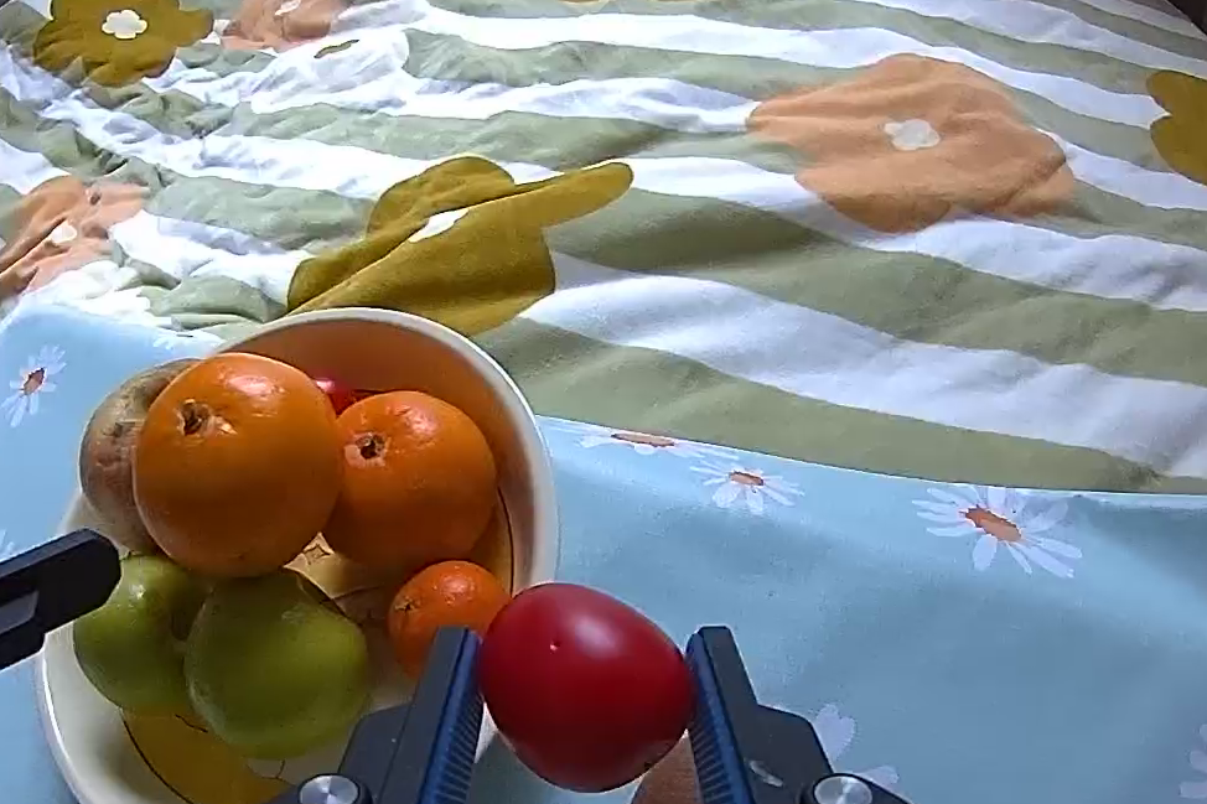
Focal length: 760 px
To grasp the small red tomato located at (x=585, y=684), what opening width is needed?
0.032 metres
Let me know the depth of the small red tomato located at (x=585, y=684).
0.102 metres
